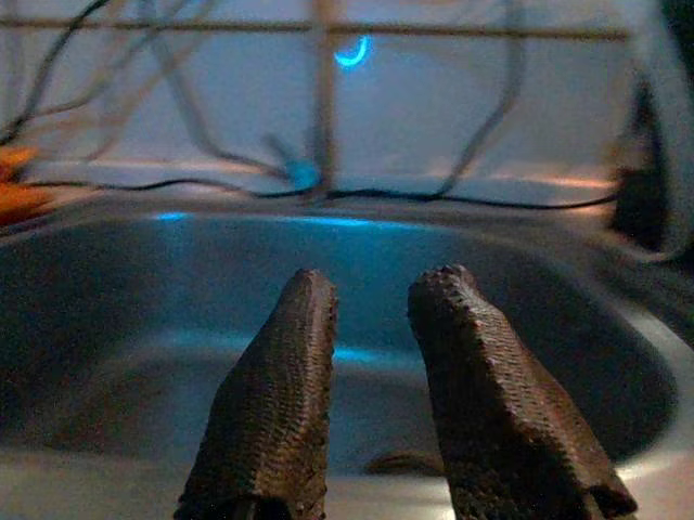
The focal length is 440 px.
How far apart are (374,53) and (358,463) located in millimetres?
410

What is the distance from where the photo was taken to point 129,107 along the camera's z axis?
0.524 meters

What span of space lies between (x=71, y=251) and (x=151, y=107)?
20.8cm

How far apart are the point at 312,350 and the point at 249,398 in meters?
0.013

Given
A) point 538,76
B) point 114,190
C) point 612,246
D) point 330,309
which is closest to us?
point 330,309

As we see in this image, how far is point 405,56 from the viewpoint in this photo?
0.471m

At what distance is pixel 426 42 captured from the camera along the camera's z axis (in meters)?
0.462

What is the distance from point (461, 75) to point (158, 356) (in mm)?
448

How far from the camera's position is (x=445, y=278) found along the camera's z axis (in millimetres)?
91

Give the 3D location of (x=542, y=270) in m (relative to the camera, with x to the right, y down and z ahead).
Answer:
(0.155, 0.012, 0.348)

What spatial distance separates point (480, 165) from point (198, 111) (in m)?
0.338

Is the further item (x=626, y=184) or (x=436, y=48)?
(x=436, y=48)

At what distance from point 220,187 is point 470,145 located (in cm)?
30.3

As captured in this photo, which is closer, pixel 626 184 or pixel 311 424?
pixel 311 424

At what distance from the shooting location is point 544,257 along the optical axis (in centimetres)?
35.8

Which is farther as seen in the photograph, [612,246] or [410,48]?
[410,48]

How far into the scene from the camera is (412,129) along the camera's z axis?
505 millimetres

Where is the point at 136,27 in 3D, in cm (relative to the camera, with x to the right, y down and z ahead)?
(-23.4, -25.1, 47.9)

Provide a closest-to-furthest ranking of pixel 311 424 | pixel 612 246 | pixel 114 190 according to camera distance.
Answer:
pixel 311 424 < pixel 612 246 < pixel 114 190

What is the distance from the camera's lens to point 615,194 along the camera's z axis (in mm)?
397

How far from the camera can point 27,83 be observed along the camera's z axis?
51.2 cm

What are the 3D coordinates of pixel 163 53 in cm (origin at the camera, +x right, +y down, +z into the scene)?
(-20.9, -22.8, 49.1)

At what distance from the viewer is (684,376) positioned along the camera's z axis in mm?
197
